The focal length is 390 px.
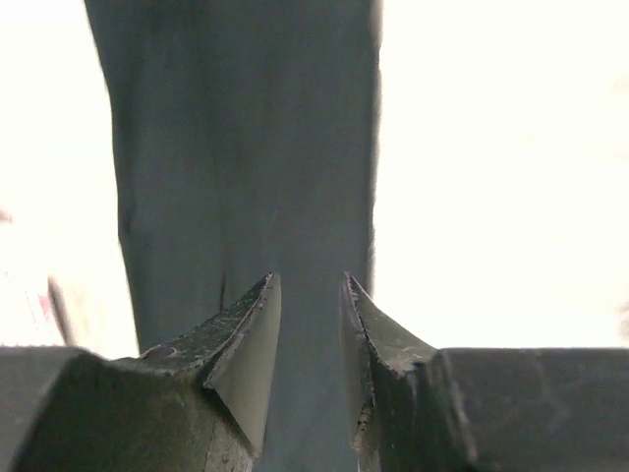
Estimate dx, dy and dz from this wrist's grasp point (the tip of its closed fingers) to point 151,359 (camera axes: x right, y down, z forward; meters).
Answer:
(-0.026, 0.005, -0.079)

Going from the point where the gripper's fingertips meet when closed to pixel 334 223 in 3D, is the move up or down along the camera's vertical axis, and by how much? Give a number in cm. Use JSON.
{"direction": "up", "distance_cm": 2.6}

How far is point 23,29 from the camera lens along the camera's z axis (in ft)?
1.096

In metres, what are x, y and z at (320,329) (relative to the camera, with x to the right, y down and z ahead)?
(-0.001, 0.079, 0.318)

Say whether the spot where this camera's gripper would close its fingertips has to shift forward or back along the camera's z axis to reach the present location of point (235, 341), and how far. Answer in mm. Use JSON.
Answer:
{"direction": "back", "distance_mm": 65}

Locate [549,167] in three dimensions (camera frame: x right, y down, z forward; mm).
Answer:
(123, -36, 207)

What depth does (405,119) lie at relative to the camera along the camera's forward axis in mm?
229

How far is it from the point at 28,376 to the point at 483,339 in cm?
27.2

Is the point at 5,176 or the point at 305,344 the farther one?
the point at 5,176

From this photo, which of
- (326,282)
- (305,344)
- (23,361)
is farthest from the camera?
(305,344)

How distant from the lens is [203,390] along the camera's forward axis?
2.46 inches

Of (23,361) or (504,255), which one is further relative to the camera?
(504,255)

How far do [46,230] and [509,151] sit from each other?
47.8 cm

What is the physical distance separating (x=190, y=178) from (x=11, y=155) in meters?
0.251

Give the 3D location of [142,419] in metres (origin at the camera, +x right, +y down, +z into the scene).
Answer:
(-0.023, 0.024, 0.049)

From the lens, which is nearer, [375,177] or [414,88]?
[414,88]

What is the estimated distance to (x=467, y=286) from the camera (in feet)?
0.826

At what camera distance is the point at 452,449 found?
1.34 inches

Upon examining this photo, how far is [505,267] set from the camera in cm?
23.7

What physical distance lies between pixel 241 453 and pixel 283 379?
28.5 centimetres

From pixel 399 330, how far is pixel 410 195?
6.54 inches

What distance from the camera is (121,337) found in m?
0.456

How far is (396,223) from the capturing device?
25.6cm

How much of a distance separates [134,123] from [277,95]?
0.466 ft

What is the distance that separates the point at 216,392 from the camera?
69 millimetres

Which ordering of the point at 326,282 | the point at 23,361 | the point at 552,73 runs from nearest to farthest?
1. the point at 23,361
2. the point at 552,73
3. the point at 326,282

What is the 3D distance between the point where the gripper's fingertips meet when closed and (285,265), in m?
0.161
